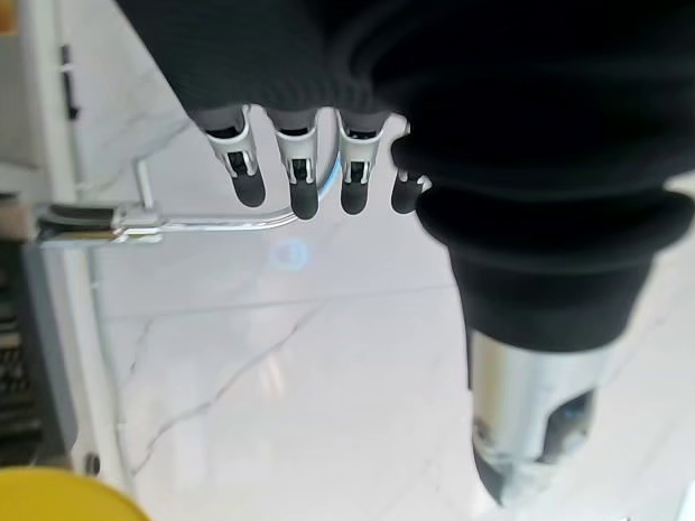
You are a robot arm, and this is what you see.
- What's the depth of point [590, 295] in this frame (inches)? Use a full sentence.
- Point [590, 295] appears at a camera distance of 1.8 in.
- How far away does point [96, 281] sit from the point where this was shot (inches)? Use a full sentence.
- The distance from the camera to point [96, 281] is 17.6 in.
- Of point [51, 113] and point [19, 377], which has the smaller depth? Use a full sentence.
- Comparing how far point [51, 113] and point [19, 377] are from the camera, the nearer is point [19, 377].
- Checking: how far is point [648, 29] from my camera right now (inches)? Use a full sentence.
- The camera is separated from point [648, 29] by 1.5 in.
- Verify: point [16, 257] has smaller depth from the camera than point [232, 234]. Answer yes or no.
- yes
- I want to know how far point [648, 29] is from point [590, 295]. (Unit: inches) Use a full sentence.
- The real-world distance between point [648, 29] and point [590, 295] is approximately 1.2 in.
